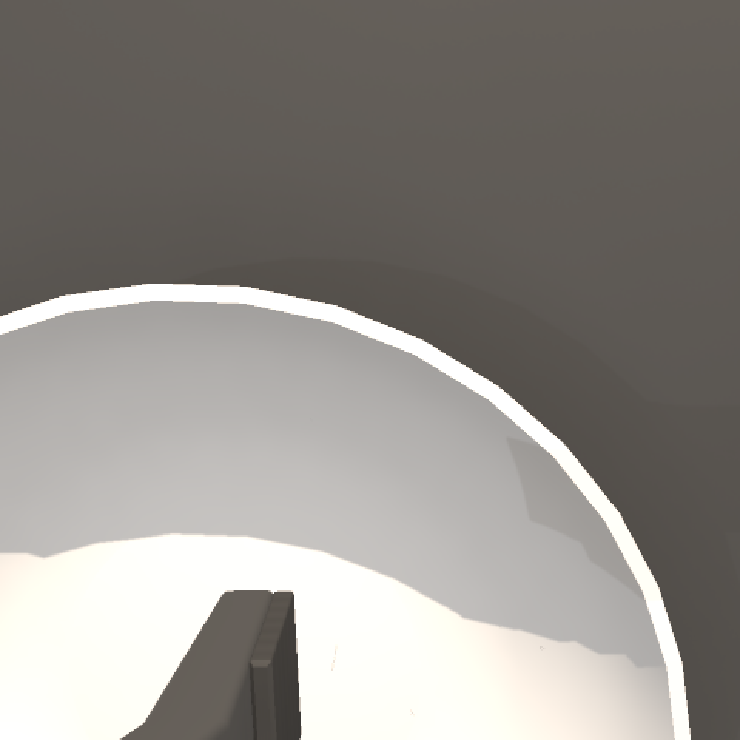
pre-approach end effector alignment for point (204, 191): Left 62 mm, up 48 mm.
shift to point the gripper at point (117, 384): Left 77 mm, up 12 mm.
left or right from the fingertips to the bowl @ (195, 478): Left.
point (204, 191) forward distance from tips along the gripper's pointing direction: 110 mm.
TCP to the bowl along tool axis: 104 mm.
